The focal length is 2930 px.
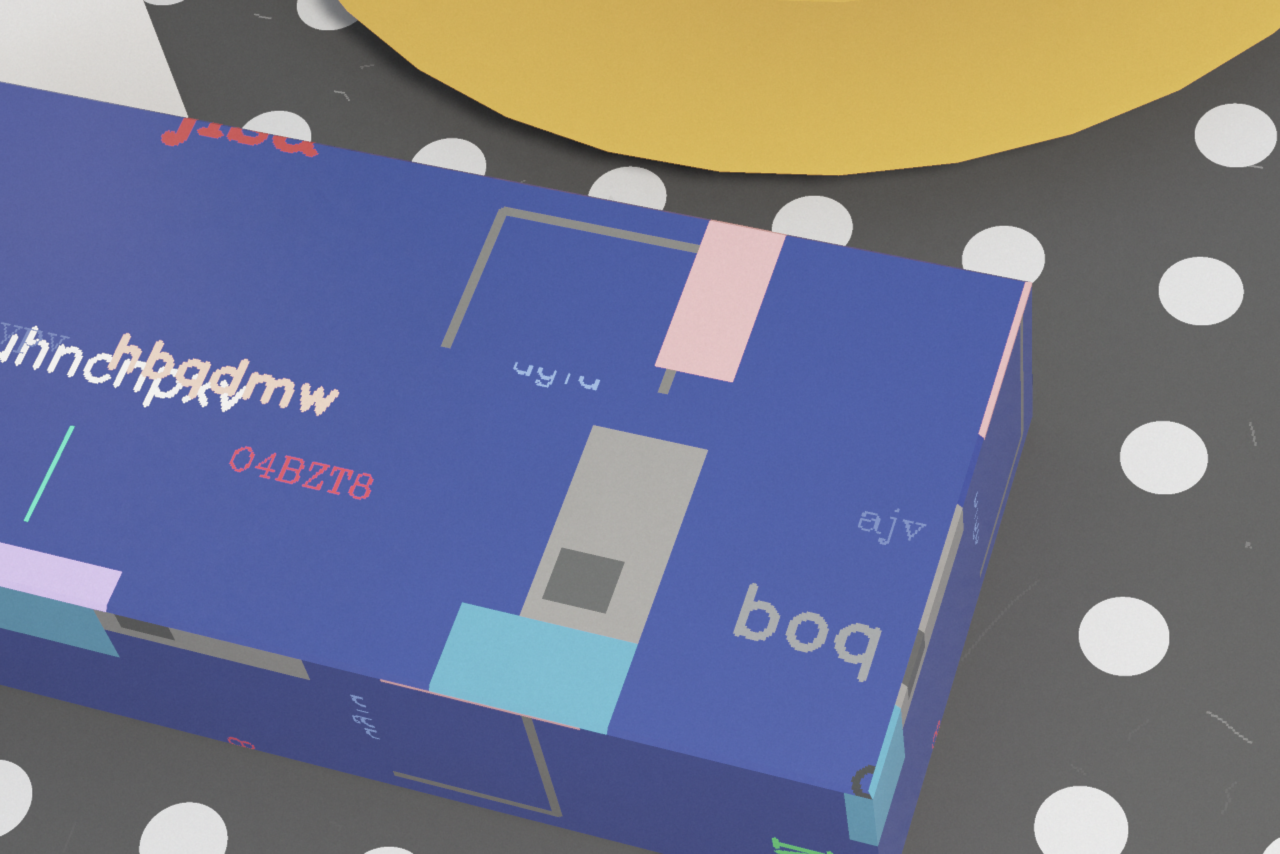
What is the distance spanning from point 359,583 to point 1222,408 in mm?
143

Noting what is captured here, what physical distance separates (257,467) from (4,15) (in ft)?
0.327

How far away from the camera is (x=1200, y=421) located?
0.465 meters

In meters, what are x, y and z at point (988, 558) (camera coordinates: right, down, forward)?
(0.054, 0.020, 0.453)

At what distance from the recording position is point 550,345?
440 millimetres

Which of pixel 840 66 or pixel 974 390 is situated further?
pixel 840 66

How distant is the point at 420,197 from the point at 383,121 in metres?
0.063

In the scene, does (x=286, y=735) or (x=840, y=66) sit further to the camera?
(x=840, y=66)

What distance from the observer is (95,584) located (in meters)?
0.426

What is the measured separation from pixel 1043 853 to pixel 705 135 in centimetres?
13.5

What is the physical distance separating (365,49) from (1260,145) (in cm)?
15.9

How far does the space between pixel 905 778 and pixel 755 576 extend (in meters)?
0.036

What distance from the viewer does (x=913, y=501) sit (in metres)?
0.418

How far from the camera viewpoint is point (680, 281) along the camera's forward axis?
17.45 inches

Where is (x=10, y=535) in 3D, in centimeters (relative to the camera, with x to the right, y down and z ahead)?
(-9.3, 1.6, 43.2)

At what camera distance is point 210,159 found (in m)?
0.467

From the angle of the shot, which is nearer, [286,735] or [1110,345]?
[286,735]

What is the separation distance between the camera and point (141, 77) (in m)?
0.504

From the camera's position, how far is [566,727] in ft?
1.334

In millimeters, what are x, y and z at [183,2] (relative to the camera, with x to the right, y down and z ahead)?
(-84, -78, 538)

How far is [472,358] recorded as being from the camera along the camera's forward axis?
1.444ft
